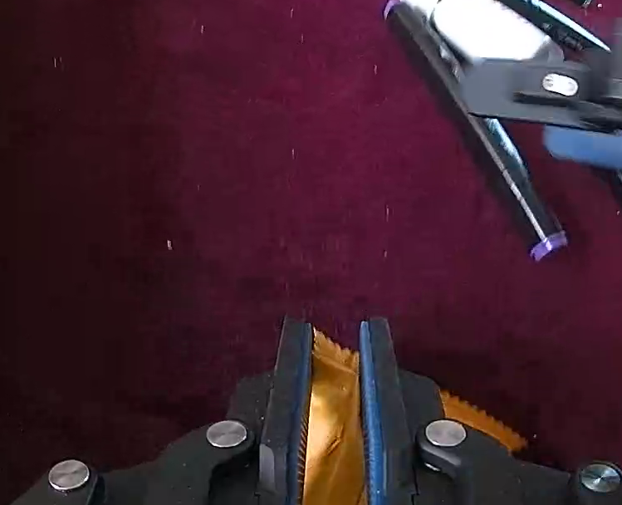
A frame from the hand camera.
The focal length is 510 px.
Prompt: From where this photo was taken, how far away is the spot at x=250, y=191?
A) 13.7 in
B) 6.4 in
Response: B) 6.4 in

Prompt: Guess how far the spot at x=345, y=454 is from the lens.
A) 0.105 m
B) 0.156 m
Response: A) 0.105 m

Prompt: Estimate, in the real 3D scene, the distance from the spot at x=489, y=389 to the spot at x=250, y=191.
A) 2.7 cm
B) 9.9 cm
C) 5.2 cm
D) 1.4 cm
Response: B) 9.9 cm

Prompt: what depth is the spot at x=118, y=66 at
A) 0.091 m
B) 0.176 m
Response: B) 0.176 m

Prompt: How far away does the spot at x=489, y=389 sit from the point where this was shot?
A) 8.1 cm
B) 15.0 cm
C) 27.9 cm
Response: B) 15.0 cm

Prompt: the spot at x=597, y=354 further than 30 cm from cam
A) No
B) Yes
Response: A) No

